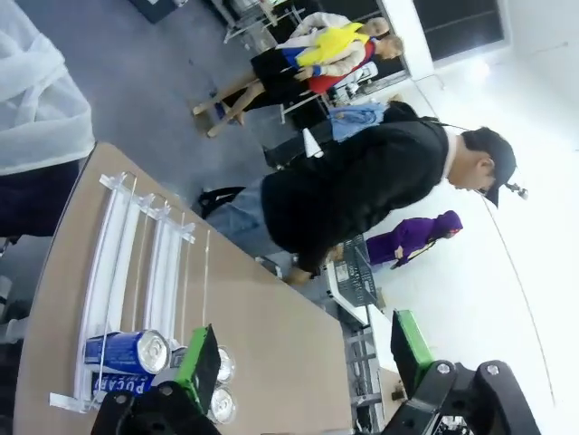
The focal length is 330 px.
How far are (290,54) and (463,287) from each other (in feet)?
13.098

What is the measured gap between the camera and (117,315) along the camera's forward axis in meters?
0.443

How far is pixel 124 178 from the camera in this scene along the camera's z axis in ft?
1.770

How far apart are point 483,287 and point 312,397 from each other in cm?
431.4

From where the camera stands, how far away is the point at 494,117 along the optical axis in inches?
185.96

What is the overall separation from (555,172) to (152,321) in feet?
18.960

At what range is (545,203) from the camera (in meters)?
4.075

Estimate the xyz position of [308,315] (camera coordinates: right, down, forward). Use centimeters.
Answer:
(4.4, 28.4, 111.6)

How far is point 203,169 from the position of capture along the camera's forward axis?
8.237 ft

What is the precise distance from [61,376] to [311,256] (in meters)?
0.777

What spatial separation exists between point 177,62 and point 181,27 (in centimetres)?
66.3

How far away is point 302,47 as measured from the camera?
220.8 centimetres

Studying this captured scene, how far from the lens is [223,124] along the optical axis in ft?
9.045

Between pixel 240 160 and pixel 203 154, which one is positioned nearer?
pixel 203 154

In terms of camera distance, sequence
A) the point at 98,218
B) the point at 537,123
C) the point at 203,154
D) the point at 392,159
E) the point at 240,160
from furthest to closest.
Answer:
the point at 537,123
the point at 240,160
the point at 203,154
the point at 392,159
the point at 98,218

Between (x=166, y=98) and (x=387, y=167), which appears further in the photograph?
(x=166, y=98)

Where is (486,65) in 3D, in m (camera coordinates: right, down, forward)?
(3.626, -3.217, 4.930)

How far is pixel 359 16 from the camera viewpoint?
4186mm

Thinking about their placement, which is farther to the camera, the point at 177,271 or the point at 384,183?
the point at 384,183

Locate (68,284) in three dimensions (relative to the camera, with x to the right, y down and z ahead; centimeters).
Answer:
(-32.2, 7.0, 38.1)

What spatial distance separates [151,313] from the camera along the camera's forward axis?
0.510 metres

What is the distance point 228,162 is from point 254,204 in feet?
6.500

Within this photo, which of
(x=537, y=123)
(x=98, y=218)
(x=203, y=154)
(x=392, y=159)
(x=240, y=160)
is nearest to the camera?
(x=98, y=218)
